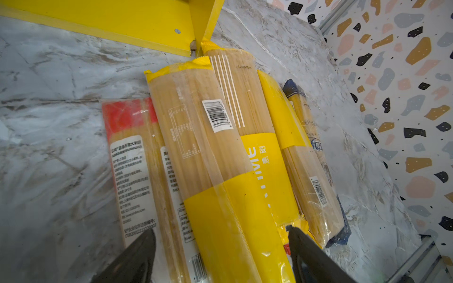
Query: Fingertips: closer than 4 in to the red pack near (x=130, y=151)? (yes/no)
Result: no
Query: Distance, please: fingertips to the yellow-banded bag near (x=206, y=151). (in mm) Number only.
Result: 77
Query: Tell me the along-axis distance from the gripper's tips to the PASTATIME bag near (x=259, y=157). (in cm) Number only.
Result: 10.9
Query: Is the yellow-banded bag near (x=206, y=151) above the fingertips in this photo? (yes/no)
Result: yes
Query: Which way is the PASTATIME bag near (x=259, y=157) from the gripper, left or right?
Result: right
